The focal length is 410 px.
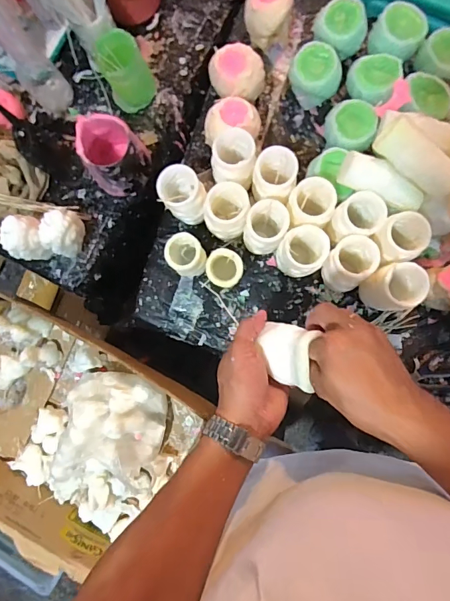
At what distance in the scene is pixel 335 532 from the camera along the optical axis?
0.312m

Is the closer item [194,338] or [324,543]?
[324,543]

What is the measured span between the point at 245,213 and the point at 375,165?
0.187m

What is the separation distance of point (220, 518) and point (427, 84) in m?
0.655

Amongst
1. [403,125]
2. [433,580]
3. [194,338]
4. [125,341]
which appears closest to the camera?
[433,580]

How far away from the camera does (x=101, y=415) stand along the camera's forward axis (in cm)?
71.3

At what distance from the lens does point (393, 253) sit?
57.1 centimetres

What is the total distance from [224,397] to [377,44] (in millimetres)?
593

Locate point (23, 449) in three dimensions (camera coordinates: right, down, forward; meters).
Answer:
(-0.409, 0.303, 0.824)

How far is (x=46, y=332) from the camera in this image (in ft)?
2.684

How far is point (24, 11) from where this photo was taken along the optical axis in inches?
27.86

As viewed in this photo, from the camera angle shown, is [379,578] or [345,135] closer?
[379,578]

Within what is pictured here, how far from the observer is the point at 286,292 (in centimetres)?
66.8

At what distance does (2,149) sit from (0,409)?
1.678 feet

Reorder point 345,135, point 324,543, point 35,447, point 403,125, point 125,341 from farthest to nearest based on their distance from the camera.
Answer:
point 125,341 > point 35,447 > point 345,135 > point 403,125 > point 324,543

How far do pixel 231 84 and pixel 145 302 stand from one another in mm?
372

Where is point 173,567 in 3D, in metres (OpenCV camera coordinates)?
(-0.046, 0.238, 0.363)

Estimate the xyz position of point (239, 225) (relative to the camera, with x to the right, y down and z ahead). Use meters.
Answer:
(0.021, -0.109, 0.586)

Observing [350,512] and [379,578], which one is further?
[350,512]

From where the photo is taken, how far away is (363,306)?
2.146ft

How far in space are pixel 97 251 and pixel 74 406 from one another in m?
0.277

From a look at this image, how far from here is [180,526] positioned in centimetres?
37.7

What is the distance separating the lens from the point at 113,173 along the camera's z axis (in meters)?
0.607
